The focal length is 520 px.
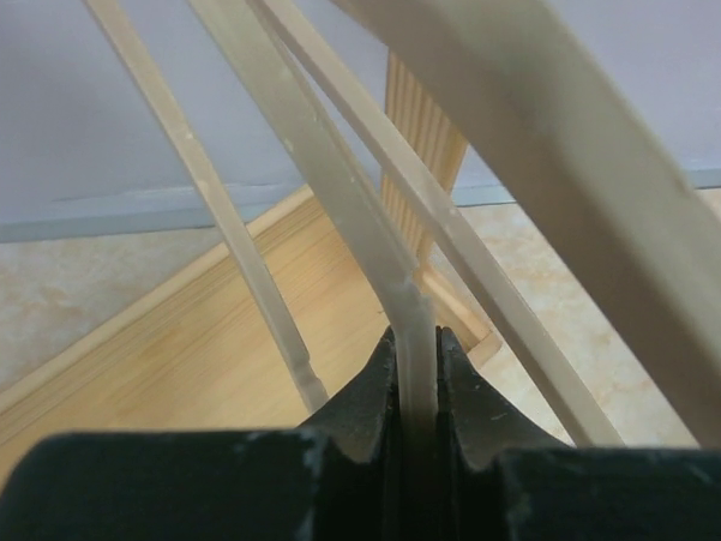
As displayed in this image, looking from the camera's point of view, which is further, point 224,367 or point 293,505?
point 224,367

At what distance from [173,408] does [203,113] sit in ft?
0.855

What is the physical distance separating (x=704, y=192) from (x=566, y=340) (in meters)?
0.246

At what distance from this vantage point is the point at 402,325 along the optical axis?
0.108 m

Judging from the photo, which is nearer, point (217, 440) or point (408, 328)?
point (217, 440)

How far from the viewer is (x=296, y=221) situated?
51.8cm

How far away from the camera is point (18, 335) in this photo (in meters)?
0.522

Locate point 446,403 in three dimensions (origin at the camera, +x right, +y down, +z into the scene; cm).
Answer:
(1.5, 2.4, 9.0)

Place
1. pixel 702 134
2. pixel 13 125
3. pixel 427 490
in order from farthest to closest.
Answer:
pixel 702 134, pixel 13 125, pixel 427 490

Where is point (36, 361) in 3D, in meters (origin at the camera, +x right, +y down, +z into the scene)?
(-0.296, 0.084, 0.512)

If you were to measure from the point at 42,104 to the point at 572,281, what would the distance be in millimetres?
493

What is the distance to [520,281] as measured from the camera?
1.690 ft

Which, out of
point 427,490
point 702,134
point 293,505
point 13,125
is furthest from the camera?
point 702,134

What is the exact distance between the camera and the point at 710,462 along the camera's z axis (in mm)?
30

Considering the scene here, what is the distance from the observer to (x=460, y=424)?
80mm

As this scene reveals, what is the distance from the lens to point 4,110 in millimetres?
441

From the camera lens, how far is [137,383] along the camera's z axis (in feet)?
1.619

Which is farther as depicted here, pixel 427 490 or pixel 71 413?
pixel 71 413

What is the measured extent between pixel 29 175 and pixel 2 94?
4.47 inches

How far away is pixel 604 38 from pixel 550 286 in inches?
9.19

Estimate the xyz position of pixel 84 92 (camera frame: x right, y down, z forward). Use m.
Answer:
(-0.213, -0.138, 0.429)

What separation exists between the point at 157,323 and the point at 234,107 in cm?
20.5

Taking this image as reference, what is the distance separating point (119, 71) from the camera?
0.411m
